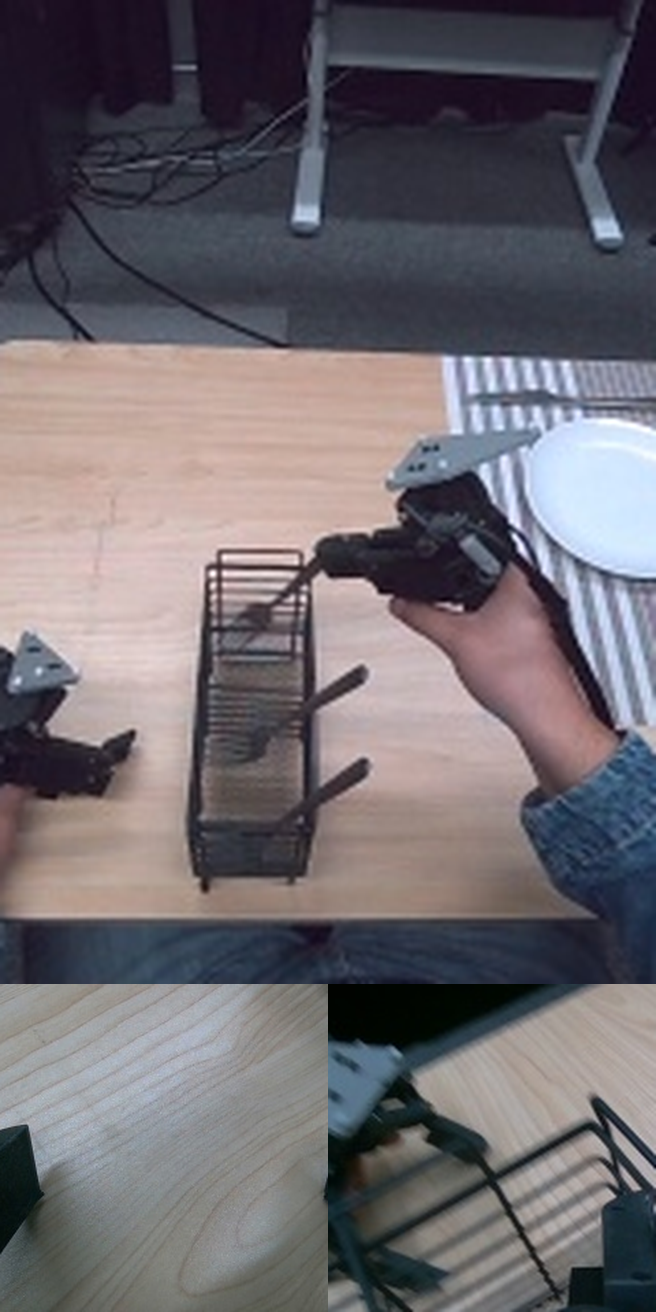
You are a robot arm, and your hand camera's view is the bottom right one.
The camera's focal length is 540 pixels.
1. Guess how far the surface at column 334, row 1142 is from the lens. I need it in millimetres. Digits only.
311
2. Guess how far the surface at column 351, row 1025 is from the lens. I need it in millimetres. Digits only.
1440
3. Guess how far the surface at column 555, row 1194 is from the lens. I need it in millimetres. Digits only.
339
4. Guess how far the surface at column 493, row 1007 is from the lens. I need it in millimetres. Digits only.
1456
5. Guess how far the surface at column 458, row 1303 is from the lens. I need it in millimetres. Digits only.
311
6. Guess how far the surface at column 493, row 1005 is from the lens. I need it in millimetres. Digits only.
1452
